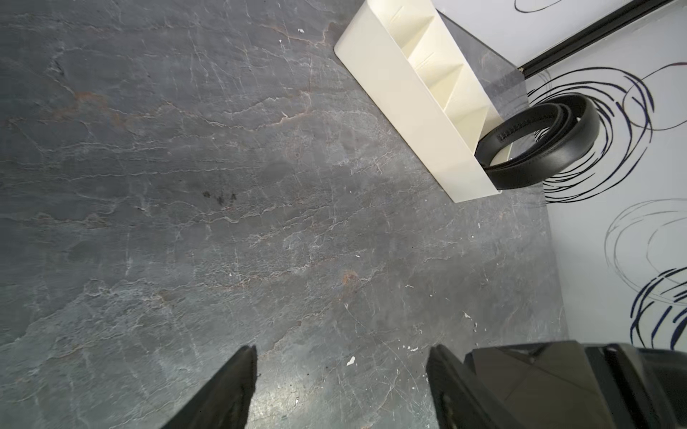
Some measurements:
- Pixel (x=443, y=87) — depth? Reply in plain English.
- Relative to the camera, pixel (x=443, y=87) sits at a depth of 35.9 cm.
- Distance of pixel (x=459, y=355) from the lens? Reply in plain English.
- The range from the camera to pixel (x=459, y=355) is 35.3 cm.
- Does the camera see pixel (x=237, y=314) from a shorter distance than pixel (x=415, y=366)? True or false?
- true
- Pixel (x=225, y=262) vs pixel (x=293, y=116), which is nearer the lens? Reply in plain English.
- Depth-wise, of pixel (x=225, y=262) and pixel (x=293, y=116), the nearer is pixel (x=225, y=262).
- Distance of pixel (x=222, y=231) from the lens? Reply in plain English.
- Along the camera's viewing axis, pixel (x=222, y=231) is 20.9 cm out.
